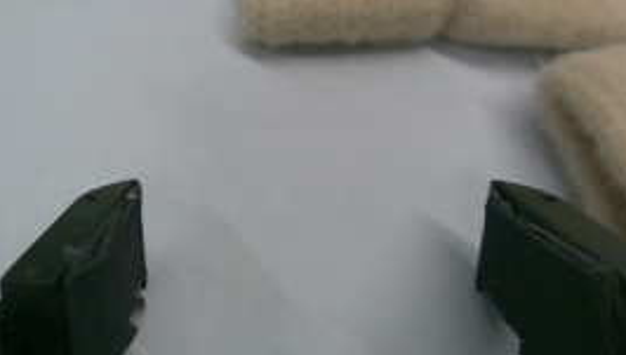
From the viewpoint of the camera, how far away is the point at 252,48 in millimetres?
138

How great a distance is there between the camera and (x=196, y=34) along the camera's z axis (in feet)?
0.458

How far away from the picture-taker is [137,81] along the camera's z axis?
130mm

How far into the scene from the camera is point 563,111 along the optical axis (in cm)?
11.8

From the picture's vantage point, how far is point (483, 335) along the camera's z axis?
0.104 metres

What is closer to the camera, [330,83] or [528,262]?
[528,262]

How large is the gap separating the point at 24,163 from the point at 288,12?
0.073 m

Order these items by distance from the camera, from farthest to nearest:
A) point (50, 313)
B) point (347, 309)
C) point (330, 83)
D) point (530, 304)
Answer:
point (330, 83)
point (347, 309)
point (530, 304)
point (50, 313)

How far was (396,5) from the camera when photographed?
0.429 feet

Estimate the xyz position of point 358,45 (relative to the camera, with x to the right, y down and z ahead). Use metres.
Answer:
(0.012, -0.036, 0.141)

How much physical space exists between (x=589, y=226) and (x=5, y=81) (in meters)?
0.134

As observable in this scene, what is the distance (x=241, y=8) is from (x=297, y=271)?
0.071 m

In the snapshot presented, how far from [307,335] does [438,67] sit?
0.262 feet

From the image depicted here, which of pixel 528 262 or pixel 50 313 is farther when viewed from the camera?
pixel 528 262

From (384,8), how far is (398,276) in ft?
0.219

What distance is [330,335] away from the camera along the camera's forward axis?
0.333 ft

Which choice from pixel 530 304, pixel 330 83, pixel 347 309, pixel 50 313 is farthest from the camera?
pixel 330 83

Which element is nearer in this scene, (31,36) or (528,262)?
(528,262)

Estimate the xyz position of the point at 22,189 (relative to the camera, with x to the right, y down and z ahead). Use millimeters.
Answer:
(-67, 3, 112)

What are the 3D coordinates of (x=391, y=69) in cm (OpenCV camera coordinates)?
(2.0, -2.9, 13.8)

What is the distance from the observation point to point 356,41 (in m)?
0.136

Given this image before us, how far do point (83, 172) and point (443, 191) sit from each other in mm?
83

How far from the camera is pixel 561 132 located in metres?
0.119
